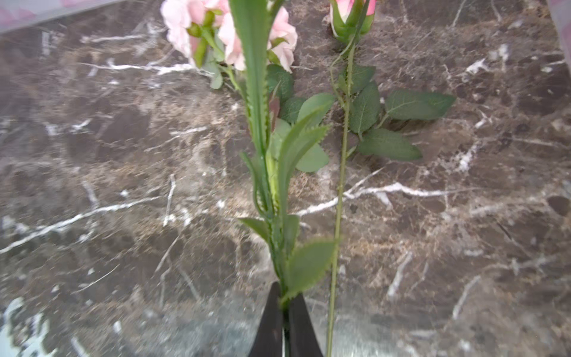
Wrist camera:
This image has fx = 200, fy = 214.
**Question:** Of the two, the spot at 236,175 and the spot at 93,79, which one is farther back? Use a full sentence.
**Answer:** Between the spot at 236,175 and the spot at 93,79, the object deeper in the scene is the spot at 93,79.

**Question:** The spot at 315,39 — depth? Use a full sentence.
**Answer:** The spot at 315,39 sits 0.232 meters from the camera.

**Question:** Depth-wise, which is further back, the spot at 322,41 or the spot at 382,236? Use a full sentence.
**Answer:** As for the spot at 322,41 and the spot at 382,236, the farther away is the spot at 322,41.

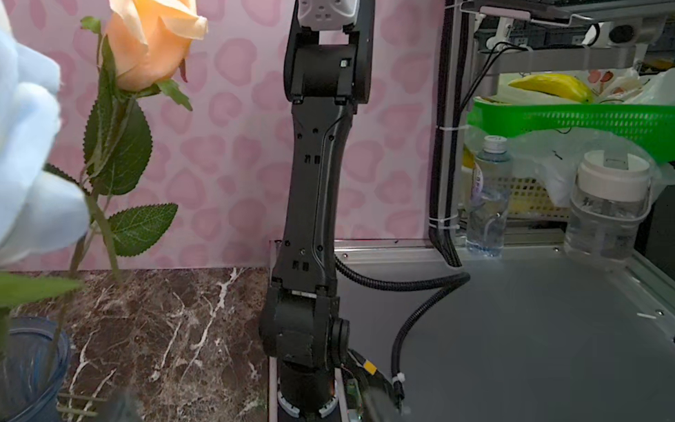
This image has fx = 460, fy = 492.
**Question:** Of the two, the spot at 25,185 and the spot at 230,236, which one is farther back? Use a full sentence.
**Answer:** Between the spot at 25,185 and the spot at 230,236, the object deeper in the scene is the spot at 230,236.

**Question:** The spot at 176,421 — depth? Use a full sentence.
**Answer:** The spot at 176,421 sits 0.528 meters from the camera.

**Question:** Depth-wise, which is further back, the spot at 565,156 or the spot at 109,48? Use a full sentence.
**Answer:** As for the spot at 565,156 and the spot at 109,48, the farther away is the spot at 565,156.

